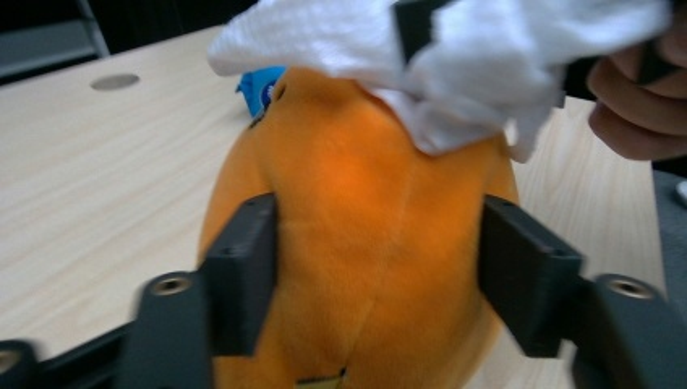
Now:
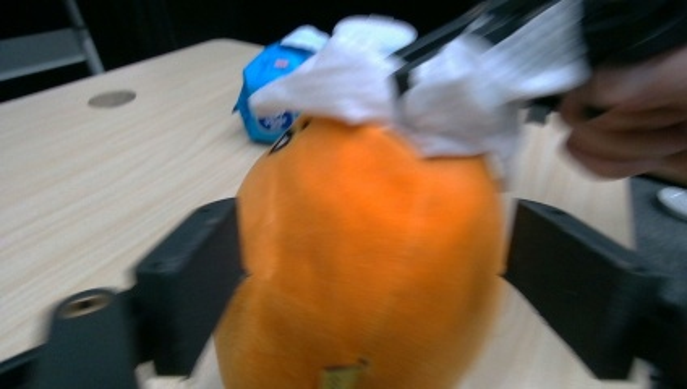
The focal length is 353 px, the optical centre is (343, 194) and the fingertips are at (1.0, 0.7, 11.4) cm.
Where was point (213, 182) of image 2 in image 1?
[215, 162]
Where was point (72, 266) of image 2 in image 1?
[68, 245]
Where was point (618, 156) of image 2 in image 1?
[657, 132]
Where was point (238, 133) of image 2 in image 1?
[242, 115]
